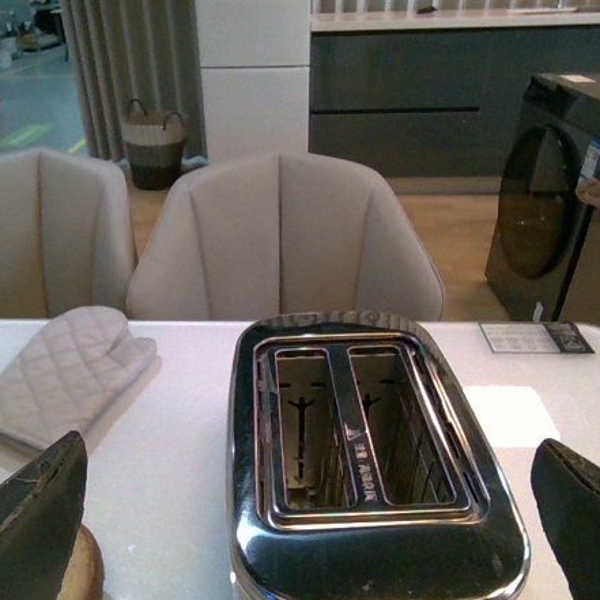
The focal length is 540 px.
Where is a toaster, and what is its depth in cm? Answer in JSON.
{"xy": [373, 544], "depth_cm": 26.3}
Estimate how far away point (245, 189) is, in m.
0.908
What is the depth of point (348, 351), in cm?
40.0
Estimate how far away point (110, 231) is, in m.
0.903
